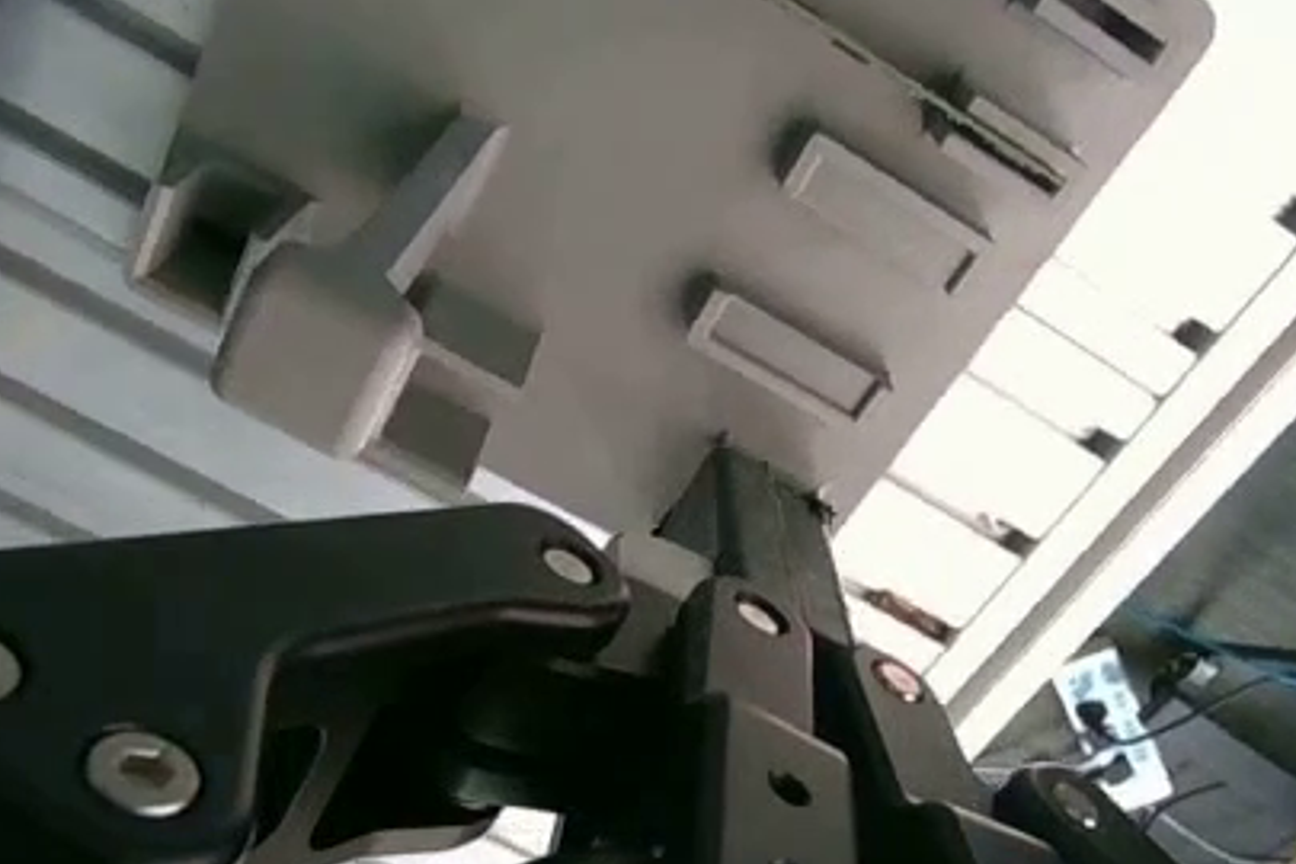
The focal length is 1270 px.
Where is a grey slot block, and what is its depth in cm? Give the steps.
Position in the image: (833, 184)
Opposite edges: (796, 161), (968, 267)
Size in the image = √((968 − 796)² + (267 − 161)²) = 202 px
True size ≈ 5.4 cm
Distance = focal length × true size / size in the image = 1270 × 5.4 / 202 = 34.0 cm
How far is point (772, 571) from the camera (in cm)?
14.4
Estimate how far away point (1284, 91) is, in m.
0.323
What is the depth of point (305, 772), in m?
0.099
